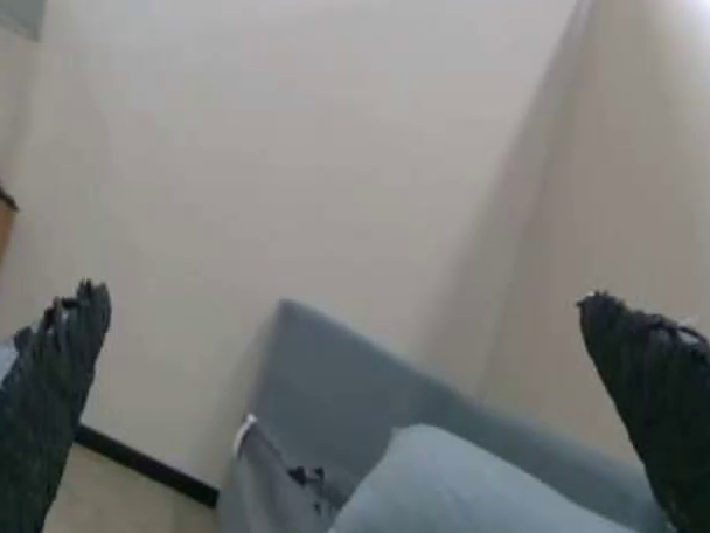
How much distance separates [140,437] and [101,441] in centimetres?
12.0

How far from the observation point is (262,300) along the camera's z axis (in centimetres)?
184.5

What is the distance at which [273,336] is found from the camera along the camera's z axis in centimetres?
174.0

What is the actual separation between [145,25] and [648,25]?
1.56 m

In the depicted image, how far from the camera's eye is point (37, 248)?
163.7 centimetres

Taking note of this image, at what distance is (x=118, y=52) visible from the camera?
1.72m

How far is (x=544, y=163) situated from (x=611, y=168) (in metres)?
0.34

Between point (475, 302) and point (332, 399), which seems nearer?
point (332, 399)

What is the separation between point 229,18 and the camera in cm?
182.0

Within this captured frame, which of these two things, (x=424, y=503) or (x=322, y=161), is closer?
(x=424, y=503)

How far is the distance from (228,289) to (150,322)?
10.18 inches

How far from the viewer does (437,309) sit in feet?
6.66

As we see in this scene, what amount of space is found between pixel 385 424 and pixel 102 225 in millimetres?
998

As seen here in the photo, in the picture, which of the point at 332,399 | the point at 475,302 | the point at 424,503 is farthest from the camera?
the point at 475,302

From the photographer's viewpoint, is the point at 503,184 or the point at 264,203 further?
the point at 503,184

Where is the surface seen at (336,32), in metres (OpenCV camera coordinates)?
(-0.065, -0.583, 1.928)

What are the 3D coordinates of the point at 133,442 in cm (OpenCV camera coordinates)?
(-69.7, 41.5, 171.2)

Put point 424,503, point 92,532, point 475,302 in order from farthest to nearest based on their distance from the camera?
1. point 475,302
2. point 92,532
3. point 424,503

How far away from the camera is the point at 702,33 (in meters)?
1.68

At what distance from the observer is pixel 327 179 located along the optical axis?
1.92 metres

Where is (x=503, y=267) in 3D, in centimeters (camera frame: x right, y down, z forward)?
(52.8, 0.4, 210.9)

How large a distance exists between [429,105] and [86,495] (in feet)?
4.68

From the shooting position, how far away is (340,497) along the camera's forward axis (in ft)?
3.45
